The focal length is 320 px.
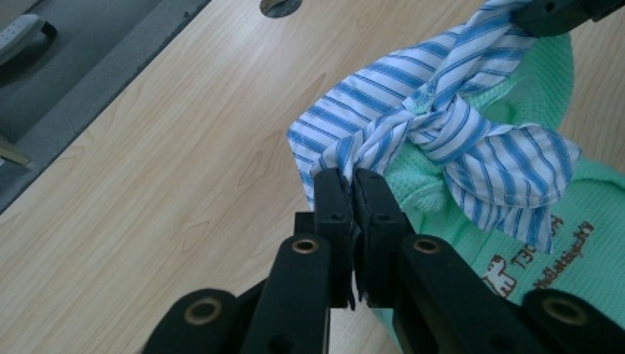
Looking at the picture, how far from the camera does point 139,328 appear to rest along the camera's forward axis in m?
0.239

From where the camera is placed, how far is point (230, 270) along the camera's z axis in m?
0.244

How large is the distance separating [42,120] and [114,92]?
28.9 cm

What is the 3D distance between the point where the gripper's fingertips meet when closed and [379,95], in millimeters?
41

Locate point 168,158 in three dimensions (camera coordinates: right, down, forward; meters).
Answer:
(-0.134, -0.017, 0.296)

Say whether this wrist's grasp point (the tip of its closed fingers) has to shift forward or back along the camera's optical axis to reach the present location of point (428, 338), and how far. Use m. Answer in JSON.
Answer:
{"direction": "back", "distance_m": 0.051}

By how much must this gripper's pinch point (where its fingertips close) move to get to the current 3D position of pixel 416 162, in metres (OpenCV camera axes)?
(0.028, -0.013, 0.002)

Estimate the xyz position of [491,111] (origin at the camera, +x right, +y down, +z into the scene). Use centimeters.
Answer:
(6.7, -2.5, 12.0)

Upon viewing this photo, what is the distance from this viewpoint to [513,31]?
0.330 ft

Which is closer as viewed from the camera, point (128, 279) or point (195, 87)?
point (128, 279)

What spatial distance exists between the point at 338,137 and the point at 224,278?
0.166 metres

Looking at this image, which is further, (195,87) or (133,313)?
(195,87)

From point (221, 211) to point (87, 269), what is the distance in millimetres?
123

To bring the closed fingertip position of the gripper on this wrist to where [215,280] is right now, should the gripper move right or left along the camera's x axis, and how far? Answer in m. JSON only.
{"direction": "left", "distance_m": 0.083}

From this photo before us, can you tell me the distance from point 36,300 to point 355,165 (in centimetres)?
30.9

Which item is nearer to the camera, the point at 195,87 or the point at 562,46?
the point at 562,46

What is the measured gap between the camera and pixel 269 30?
339 millimetres

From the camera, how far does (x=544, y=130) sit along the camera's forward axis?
0.362 feet

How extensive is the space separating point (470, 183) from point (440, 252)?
6.1 cm

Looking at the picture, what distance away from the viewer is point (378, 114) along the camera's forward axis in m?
0.119

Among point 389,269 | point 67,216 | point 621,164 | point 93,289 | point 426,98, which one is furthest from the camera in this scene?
point 67,216

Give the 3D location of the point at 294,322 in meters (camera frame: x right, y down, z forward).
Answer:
(-0.003, 0.023, 0.051)

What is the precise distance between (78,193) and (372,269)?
323 millimetres

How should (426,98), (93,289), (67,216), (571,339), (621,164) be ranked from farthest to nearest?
(67,216), (93,289), (621,164), (426,98), (571,339)

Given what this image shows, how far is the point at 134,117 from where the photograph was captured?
32.4 centimetres

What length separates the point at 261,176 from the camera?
0.889 feet

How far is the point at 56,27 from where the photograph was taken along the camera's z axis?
1.354 metres
